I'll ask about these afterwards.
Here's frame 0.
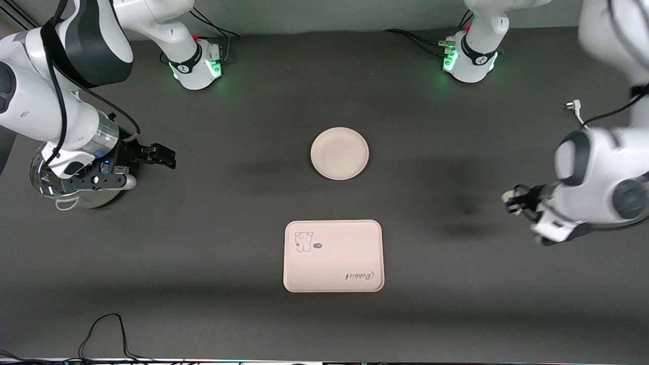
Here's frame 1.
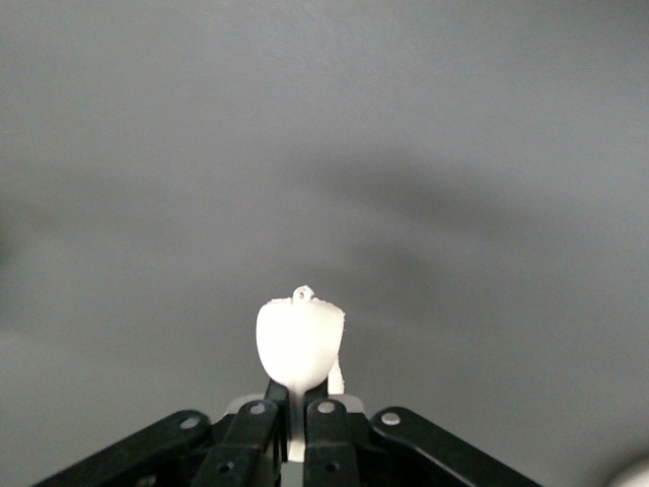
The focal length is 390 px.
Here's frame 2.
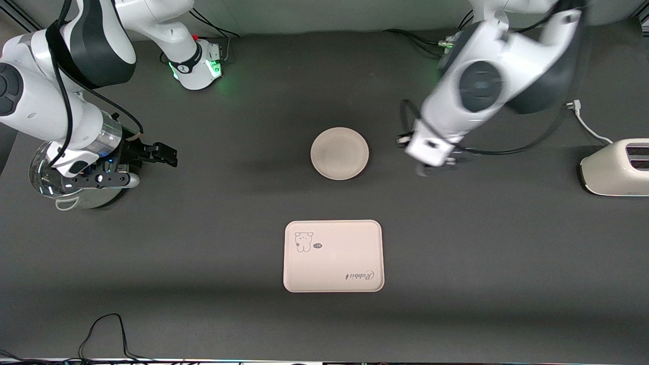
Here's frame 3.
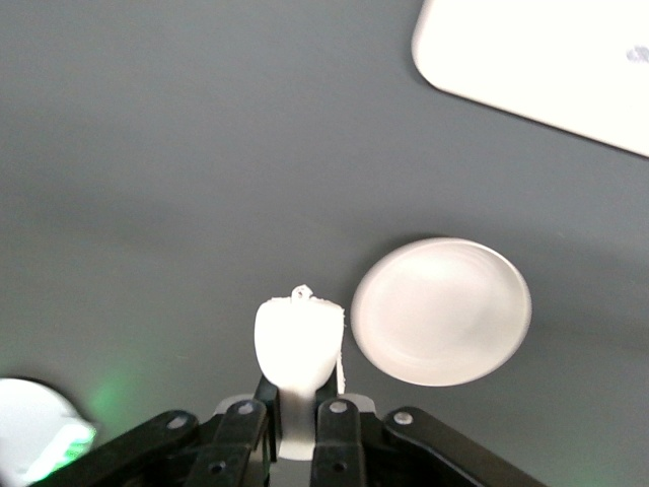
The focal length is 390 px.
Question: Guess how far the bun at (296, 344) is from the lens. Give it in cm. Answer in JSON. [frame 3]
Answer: {"result_cm": 13}

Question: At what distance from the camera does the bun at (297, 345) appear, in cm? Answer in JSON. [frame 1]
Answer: {"result_cm": 13}

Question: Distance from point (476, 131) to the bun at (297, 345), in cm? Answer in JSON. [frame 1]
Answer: {"result_cm": 23}

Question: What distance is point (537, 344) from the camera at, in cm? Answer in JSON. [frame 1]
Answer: {"result_cm": 37}

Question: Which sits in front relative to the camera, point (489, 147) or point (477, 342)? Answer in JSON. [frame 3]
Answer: {"result": "point (489, 147)"}

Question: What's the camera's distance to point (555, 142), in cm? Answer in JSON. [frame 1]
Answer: {"result_cm": 29}

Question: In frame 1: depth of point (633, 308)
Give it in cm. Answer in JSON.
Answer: {"result_cm": 34}

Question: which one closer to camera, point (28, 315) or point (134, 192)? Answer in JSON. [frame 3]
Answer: {"result": "point (134, 192)"}

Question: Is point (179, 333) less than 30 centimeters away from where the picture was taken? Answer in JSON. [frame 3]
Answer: {"result": false}

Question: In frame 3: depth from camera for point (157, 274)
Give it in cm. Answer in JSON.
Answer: {"result_cm": 48}

